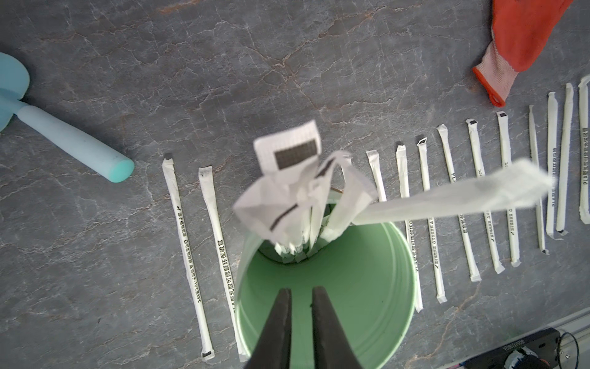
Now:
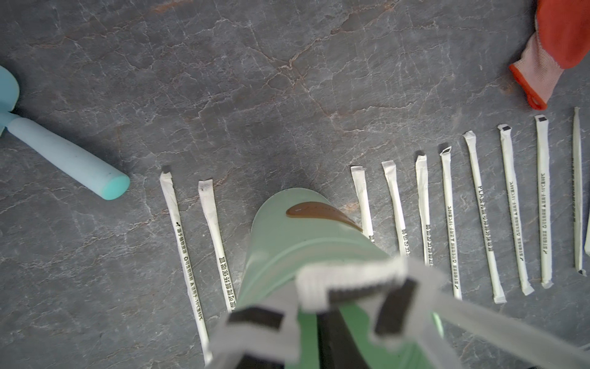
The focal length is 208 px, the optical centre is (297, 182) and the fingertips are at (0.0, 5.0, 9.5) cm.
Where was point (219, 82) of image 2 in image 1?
[218, 77]
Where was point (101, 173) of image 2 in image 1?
[108, 157]
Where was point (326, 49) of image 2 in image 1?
[315, 50]
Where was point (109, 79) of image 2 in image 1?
[116, 72]
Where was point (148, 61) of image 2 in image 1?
[153, 56]
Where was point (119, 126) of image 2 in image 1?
[124, 116]
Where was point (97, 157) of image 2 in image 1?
[103, 143]
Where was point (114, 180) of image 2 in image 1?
[120, 163]
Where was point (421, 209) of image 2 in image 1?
[403, 195]
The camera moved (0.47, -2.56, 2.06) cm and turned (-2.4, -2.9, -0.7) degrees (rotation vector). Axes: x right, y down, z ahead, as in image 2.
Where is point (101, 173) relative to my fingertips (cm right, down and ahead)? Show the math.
Same point in image 1: (108, 157)
Lens distortion: small
Without the rotation = (108, 157) rotated by (2.4, 2.9, 0.7) degrees = (126, 147)
Shift in y = 147 - 173 = -26 px
Pixels from centre = 147 - 182 = -35 px
Depth = (focal length · move down - pixels from centre · move ahead) / shift = (208 · (-2.56) - (-35) · 2.06) / (-26) = (-532.48 - (-72.1)) / (-26) = -460.38 / (-26) = 17.7 cm
Right of the camera = (x - centre x) · depth / focal length = (101 - 297) · 17.7 / 208 = -16.7 cm
Down from the camera = (y - centre y) · depth / focal length = (173 - 182) · 17.7 / 208 = -0.8 cm
From the fingertips = (right, down, depth) - fingertips = (-16.7, -0.8, 17.7) - (0.0, 5.0, 9.5) = (-16.7, -5.8, 8.2) cm
Would the fingertips close on that exact spot? no
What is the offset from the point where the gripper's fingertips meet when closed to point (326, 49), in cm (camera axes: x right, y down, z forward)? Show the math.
Same point in image 1: (315, 50)
Lens distortion: small, but non-square pixels can throw off triangulation
Depth ≈ 22.3 cm
Right of the camera ≈ 3.1 cm
Down from the camera ≈ -13.4 cm
From the fingertips = (right, down, depth) - fingertips = (3.1, -13.4, 22.3) - (0.0, 5.0, 9.5) = (3.1, -18.4, 12.8) cm
Would the fingertips close on that exact spot? no
